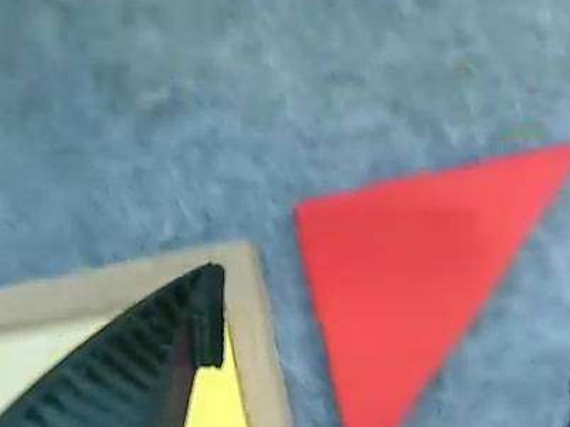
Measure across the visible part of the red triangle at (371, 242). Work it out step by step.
Physical span: about 5.0 cm
Opposite edges: (308, 199), (476, 314)
Apparent span = sqrt((476 - 308)^2 + (314 - 199)^2) = 204 px
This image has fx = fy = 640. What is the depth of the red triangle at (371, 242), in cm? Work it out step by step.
Depth = focal length * physical span / apparent span = 640 * 5.0 / 204 = 15.7 cm
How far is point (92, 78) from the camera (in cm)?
18.4
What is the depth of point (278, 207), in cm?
17.1
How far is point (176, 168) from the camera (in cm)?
17.8
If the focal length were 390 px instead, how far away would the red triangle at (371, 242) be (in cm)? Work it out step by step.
Depth = focal length * physical span / apparent span = 390 * 5.0 / 204 = 9.6 cm
